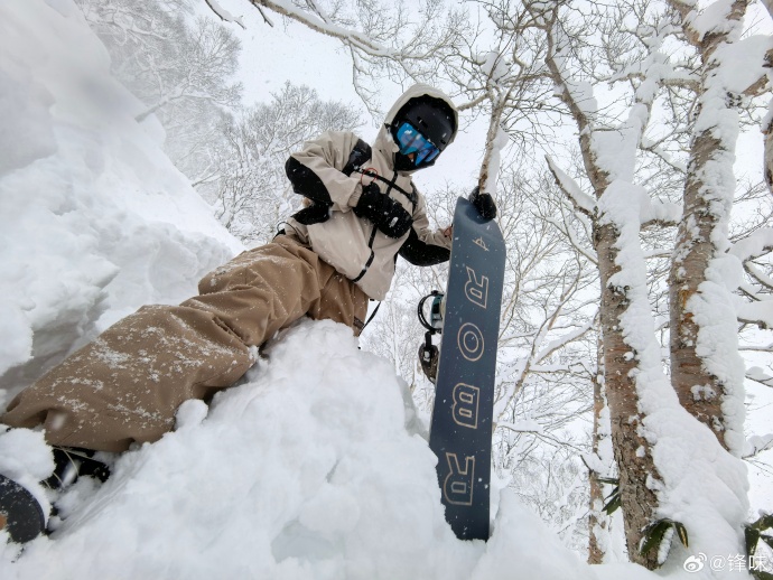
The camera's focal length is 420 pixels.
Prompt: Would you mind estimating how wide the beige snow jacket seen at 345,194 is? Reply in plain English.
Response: The breadth of the beige snow jacket seen at 345,194 is about 0.54m.

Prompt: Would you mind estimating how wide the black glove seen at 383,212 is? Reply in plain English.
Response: The breadth of the black glove seen at 383,212 is about 0.12m.

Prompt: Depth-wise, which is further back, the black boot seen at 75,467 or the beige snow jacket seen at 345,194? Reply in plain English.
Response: Seen from the camera, of the black boot seen at 75,467 and the beige snow jacket seen at 345,194 the further one is the beige snow jacket.

